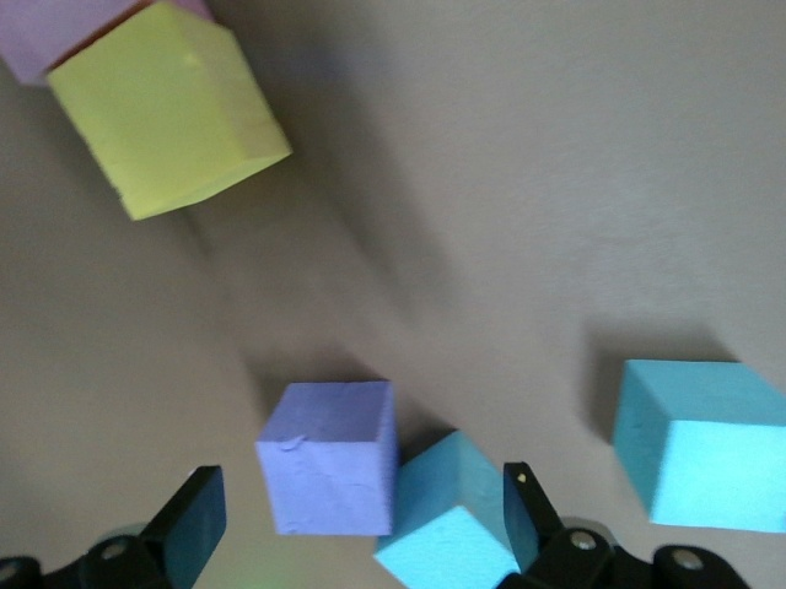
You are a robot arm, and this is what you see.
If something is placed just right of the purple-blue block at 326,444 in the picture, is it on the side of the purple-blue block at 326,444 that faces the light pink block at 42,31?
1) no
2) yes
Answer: 1) no
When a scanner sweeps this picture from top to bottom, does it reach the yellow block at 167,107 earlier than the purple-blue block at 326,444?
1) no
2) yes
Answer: 2) yes
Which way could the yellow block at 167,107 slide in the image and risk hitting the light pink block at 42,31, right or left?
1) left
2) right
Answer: 1) left
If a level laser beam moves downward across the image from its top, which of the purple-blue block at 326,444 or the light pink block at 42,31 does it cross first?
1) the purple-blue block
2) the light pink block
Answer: 2) the light pink block
